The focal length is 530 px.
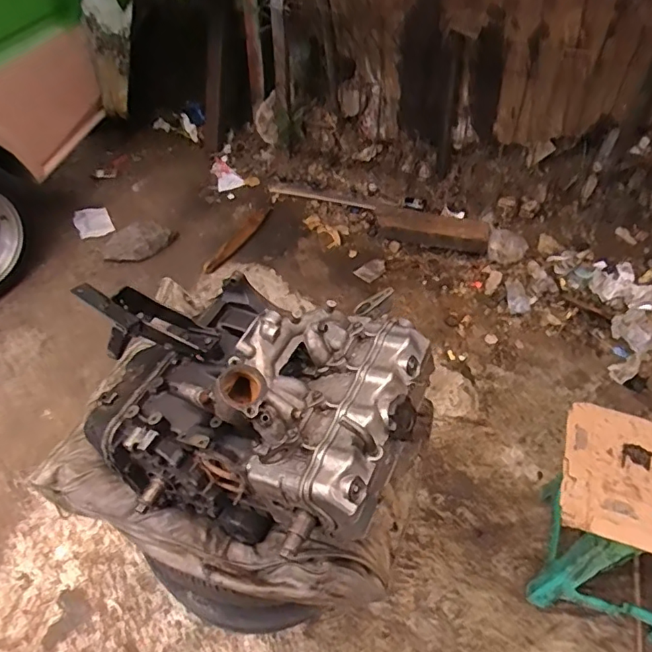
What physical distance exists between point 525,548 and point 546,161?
51.76 inches

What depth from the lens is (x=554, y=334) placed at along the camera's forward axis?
5.866ft

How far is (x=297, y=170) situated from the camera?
86.02 inches

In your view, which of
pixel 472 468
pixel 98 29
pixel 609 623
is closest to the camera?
pixel 609 623

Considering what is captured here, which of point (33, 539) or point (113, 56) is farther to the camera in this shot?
point (113, 56)

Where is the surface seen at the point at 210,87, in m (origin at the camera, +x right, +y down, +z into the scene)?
(-0.506, -1.047, 2.313)

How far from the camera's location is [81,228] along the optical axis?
206.6 centimetres

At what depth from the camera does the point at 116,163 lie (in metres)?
2.31

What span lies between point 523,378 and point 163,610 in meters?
1.23

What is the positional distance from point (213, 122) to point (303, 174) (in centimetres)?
58.7

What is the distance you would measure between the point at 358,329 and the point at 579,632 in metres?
1.02

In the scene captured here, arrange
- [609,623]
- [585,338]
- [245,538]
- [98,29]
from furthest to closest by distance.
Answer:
[98,29] → [585,338] → [609,623] → [245,538]

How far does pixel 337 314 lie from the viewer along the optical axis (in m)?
0.81

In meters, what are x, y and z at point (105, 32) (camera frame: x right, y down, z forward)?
(-0.949, -1.264, 2.270)

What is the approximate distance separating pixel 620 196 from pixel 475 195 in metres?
0.50

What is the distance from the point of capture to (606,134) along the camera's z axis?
1.76 meters

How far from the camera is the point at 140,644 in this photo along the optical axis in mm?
1237

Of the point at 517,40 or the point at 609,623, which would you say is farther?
the point at 517,40

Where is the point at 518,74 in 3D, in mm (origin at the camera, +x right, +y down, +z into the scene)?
(624, -814, 1708)

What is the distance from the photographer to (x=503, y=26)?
161.8 cm

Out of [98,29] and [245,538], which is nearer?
[245,538]

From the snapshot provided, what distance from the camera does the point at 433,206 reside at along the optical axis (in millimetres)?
2108

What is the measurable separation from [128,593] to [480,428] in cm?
106.6
